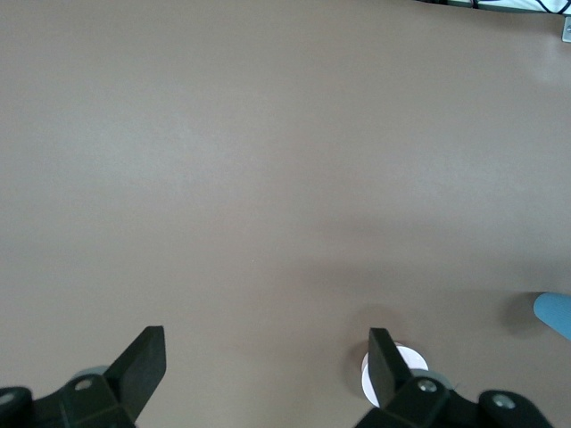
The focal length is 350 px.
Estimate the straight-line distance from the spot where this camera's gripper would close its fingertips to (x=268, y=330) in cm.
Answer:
48.6

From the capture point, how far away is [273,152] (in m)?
0.601

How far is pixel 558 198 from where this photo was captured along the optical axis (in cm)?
62.7

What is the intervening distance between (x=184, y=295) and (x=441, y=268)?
1.536ft

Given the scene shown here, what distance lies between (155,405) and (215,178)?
433mm

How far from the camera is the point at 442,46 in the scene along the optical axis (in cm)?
59.5

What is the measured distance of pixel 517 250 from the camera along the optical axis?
2.076 feet

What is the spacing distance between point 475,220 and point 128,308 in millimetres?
646

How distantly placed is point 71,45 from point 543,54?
811mm

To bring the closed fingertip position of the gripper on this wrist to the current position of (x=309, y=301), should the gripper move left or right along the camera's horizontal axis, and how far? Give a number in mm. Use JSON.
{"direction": "right", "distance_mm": 48}

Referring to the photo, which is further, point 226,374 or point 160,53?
point 226,374

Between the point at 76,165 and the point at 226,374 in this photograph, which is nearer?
the point at 76,165

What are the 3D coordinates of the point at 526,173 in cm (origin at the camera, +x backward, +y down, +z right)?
(-62.1, -8.1, 43.2)

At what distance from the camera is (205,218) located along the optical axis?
0.606 m

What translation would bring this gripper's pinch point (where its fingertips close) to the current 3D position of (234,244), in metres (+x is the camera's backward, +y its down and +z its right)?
(-0.448, -0.015, -0.085)

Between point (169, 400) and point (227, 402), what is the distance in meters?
0.107

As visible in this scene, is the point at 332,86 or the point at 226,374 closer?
the point at 332,86

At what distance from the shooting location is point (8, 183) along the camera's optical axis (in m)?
0.588

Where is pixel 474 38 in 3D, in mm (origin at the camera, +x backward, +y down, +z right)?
(-596, -312, 324)

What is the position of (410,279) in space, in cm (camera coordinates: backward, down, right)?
(-63.0, 11.3, 22.4)

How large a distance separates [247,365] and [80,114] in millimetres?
528

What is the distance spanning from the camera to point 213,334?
625 millimetres

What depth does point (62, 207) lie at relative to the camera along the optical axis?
59.5 centimetres

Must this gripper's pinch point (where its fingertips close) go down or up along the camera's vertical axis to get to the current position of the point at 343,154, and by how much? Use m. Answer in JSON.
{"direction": "up", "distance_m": 0.173}

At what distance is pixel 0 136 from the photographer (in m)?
0.581
